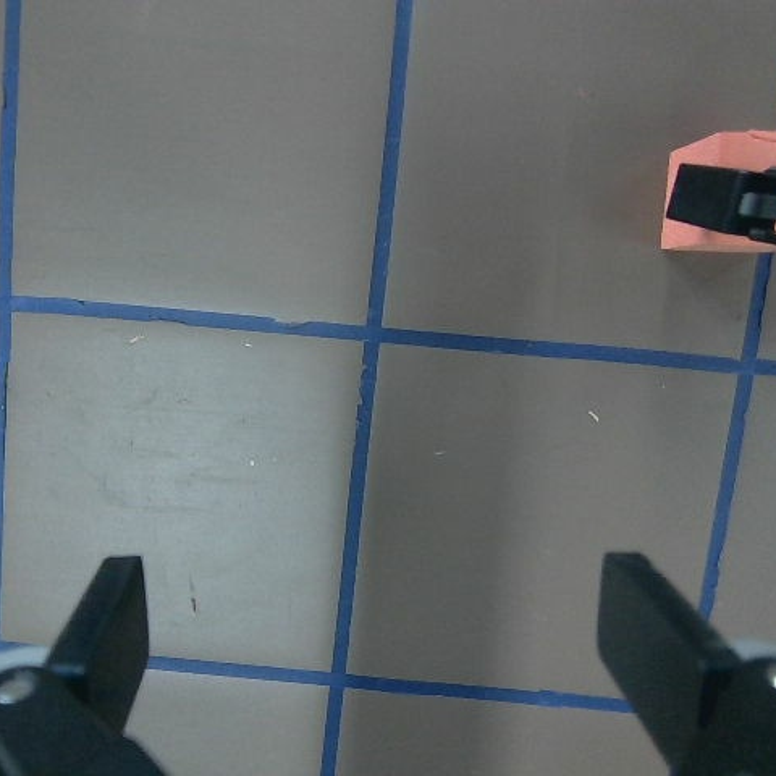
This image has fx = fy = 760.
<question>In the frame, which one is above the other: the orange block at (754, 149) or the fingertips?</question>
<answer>The orange block at (754, 149).</answer>
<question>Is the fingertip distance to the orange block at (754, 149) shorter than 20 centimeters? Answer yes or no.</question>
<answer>No.</answer>
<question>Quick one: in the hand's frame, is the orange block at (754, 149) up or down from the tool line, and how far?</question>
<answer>11.2 centimeters up.</answer>
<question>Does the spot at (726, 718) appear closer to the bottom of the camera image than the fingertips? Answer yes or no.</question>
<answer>Yes.</answer>
